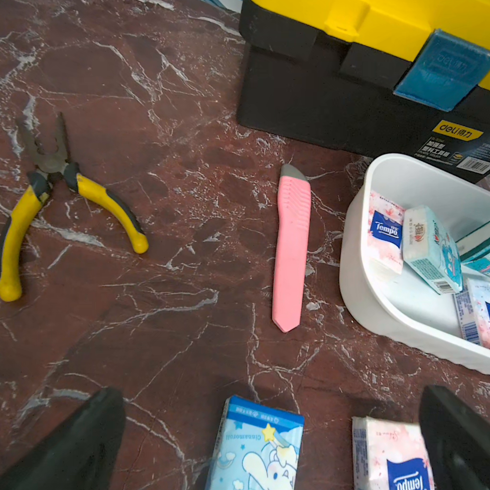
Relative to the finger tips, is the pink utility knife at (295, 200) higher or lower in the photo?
In the photo, the pink utility knife at (295, 200) appears higher than the finger tips.
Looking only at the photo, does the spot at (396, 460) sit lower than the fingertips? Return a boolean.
True.
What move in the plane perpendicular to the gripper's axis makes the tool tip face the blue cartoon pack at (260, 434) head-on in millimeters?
You'd go 6 mm to the left and 115 mm down.
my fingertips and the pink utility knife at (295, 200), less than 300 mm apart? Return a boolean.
True
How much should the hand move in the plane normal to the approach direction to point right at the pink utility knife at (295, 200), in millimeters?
The alignment correction needed for the pink utility knife at (295, 200) in the tool frame is 24 mm to the right and 35 mm down.
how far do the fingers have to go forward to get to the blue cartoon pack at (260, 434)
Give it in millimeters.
Around 59 mm forward.
